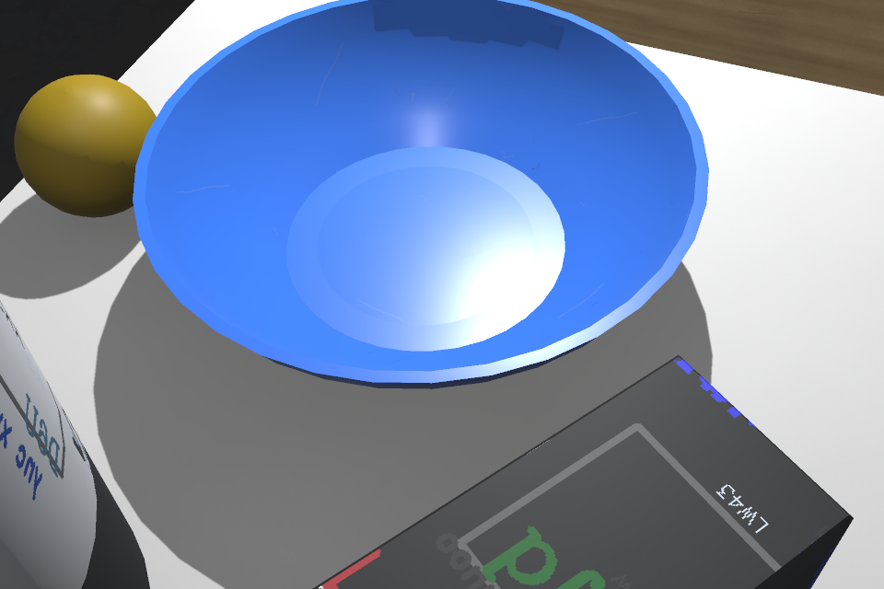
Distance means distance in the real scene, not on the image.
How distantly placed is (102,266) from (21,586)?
137 millimetres

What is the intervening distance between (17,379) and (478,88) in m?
0.181

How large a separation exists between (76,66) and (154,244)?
1.509 m

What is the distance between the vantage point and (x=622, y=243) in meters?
0.258

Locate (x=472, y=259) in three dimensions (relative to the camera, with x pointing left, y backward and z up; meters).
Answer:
(-0.008, -0.271, 0.009)

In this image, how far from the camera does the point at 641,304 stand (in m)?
0.217

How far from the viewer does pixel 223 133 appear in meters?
0.277

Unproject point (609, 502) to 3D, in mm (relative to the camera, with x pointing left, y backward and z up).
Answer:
(-31, -182, -38)

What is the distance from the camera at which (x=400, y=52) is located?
30.0 cm

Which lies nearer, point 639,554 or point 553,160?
point 639,554

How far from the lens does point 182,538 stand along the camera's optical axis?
22.4 cm

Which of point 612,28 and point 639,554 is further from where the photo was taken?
point 612,28

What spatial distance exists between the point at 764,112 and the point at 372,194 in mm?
127

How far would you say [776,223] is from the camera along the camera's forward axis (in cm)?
28.2

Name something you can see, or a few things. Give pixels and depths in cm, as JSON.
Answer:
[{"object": "ball", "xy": [83, 144], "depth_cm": 26.2}]

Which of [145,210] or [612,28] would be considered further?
[612,28]

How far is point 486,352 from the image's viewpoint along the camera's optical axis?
244 millimetres

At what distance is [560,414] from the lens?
9.56 inches
